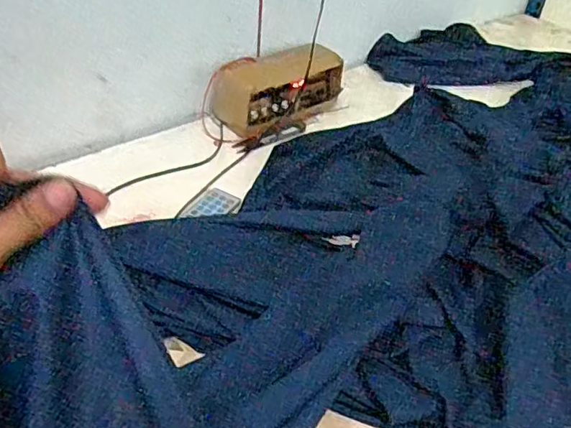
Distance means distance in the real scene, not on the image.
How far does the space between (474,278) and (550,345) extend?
8.7 cm

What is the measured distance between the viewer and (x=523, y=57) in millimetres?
967

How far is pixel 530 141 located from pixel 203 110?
446 millimetres

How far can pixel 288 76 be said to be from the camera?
75.7 centimetres

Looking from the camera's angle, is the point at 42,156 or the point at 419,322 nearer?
the point at 419,322

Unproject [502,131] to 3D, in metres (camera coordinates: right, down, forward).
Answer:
(0.300, -0.115, 0.762)

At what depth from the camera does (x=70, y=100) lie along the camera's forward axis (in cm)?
66.3

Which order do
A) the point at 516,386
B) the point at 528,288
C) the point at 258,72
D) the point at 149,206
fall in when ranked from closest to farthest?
the point at 516,386
the point at 528,288
the point at 149,206
the point at 258,72

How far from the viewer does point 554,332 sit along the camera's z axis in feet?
1.58

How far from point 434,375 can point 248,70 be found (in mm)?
455

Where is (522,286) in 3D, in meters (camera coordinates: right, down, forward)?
(0.219, 0.068, 0.509)

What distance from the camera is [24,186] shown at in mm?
268

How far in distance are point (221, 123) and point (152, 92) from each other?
100 mm

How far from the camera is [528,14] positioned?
1.18 m

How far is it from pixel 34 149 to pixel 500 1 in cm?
96.2

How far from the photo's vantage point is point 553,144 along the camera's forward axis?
72.8 centimetres

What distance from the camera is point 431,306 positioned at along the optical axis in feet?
1.63

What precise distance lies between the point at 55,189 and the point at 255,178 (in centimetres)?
42.3

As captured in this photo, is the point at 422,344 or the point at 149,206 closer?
the point at 422,344

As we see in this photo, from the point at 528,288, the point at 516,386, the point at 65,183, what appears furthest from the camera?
the point at 528,288

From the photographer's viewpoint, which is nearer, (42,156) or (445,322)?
(445,322)

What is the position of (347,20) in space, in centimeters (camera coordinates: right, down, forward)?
(9.5, -29.6, 84.0)

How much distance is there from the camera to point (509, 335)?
18.79 inches
